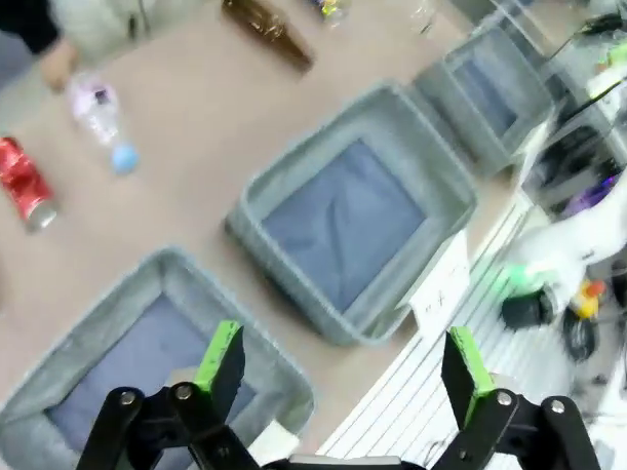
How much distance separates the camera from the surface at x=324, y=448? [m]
0.411
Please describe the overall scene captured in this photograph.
The photograph shows a tabletop workspace with several open grey bins, each having a bluish-grey bottom. A few drink containers lie on the table near a person's hand, and the black fingers of a gripper with bright green strips extend into view from the lower edge. Part of a white robotic device and assorted clutter are visible on the right.
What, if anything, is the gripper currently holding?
The gripper is not holding anything, as its two fingers are open with nothing between them.
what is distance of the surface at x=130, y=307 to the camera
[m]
0.364
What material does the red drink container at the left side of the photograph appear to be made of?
Metal, likely aluminium.
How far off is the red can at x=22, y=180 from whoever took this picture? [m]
0.346
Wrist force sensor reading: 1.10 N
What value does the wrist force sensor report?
The wrist force sensor reports 1.10 N.
